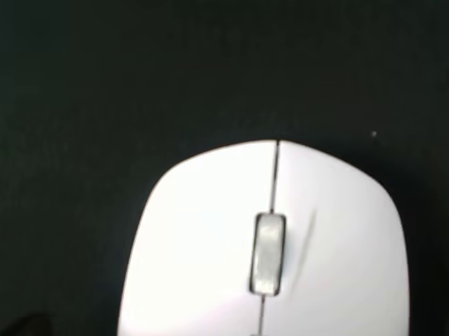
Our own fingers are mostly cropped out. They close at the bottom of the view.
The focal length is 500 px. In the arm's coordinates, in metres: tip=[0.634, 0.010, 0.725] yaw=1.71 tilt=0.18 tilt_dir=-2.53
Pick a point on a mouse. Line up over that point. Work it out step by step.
Mouse: pixel (291, 272)
Where the gripper would land: (243, 329)
Gap right in the picture ≈ 0.010 m
Gap up in the picture ≈ 0.017 m
Picture right, in the arm's axes = (cos(yaw), sin(yaw)) = (cos(1.71), sin(1.71)) = (-0.139, 0.990)
Picture up, in the arm's axes = (-sin(yaw), cos(yaw)) = (-0.990, -0.139)
Move = gap right × picture right + gap up × picture up = 0.010 × (-0.139, 0.990) + 0.017 × (-0.990, -0.139) = (-0.018, 0.008) m
New position = tip + move = (0.634, 0.010) + (-0.018, 0.008) = (0.616, 0.018) m
Length of the move = √((-0.018)² + 0.008²) = 0.01970 m
Lined up before moving (within 0.02 m)? 0.01970 < 0.02, so yes
